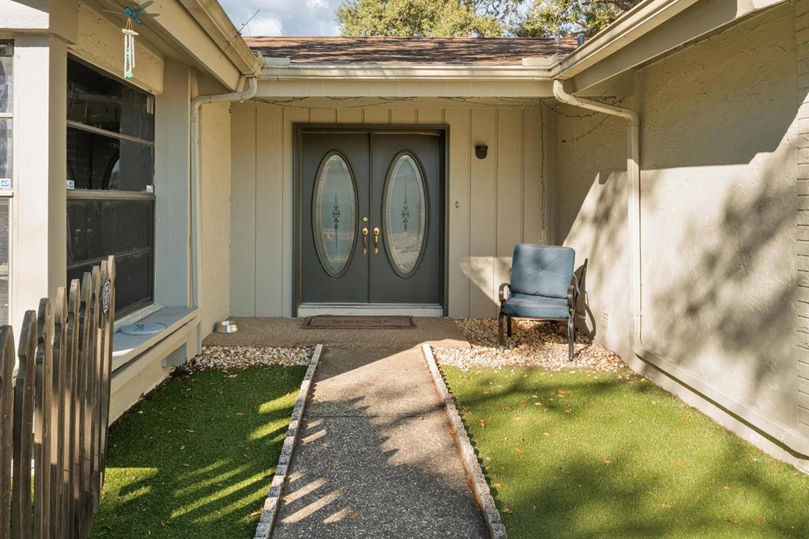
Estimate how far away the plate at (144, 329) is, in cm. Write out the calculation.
Edges: (119, 328), (164, 328)
Physical size ≈ 35.8 cm
Size in the image = 164 − 119 = 45 px
Focal length ≈ 560 px
Distance = focal length × physical size / size in the image = 560 × 35.8 / 45 = 445.5 cm
